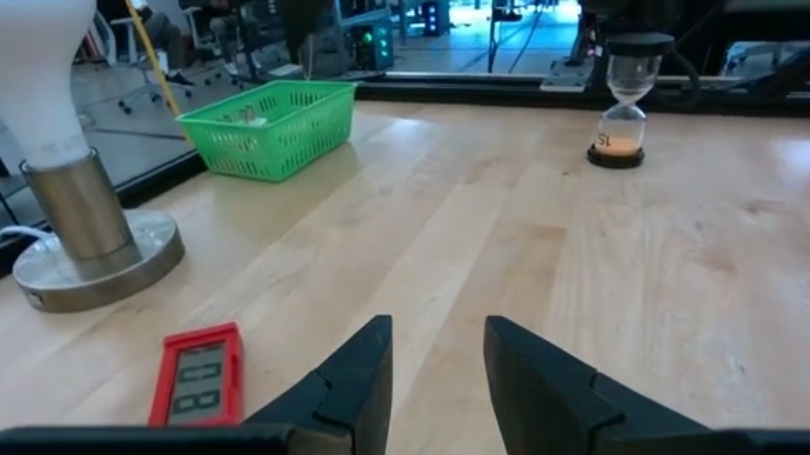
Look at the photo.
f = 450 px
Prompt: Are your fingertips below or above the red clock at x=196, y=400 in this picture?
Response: In the picture, the fingertips are above the red clock at x=196, y=400.

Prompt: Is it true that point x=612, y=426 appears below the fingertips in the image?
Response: Yes.

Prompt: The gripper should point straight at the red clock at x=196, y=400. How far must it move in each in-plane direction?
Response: Needs 9.4 centimetres left and 6.6 centimetres down to point at the red clock at x=196, y=400.

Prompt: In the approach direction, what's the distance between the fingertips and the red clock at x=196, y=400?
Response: The red clock at x=196, y=400: 5.7 centimetres.

